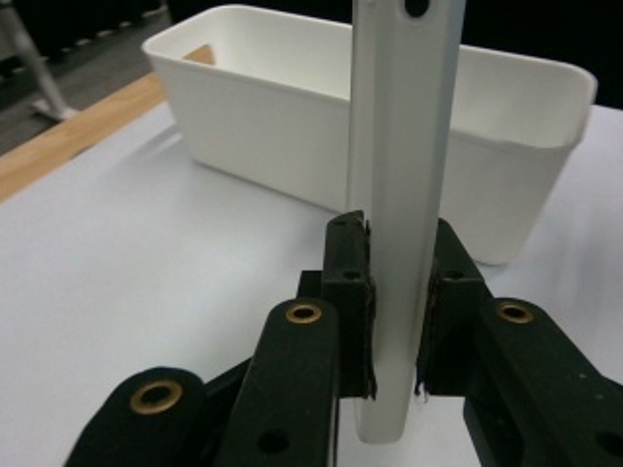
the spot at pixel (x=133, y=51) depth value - 2033 millimeters
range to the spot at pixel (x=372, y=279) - 80 millimeters
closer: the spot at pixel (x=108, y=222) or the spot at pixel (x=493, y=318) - the spot at pixel (x=493, y=318)
